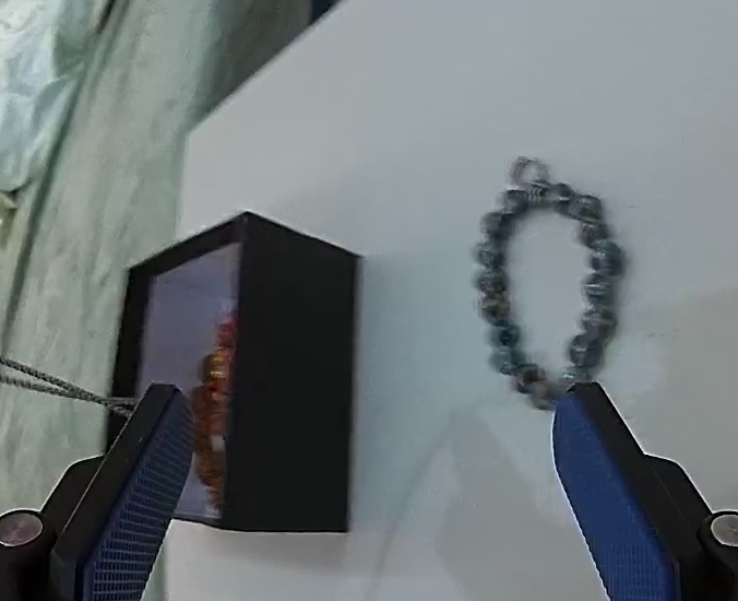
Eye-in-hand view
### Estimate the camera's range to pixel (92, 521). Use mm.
The estimated depth of pixel (92, 521) from the camera is 82 mm.

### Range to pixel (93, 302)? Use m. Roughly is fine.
The range from the camera to pixel (93, 302) is 0.51 m.

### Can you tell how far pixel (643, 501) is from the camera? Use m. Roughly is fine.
Measured from the camera, pixel (643, 501) is 0.08 m away.

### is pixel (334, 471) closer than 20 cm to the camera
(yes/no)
no

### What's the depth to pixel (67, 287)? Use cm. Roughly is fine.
The camera is separated from pixel (67, 287) by 57 cm.

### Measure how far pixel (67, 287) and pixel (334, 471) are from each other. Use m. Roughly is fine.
Taking depth into account, pixel (67, 287) and pixel (334, 471) are 0.42 m apart.

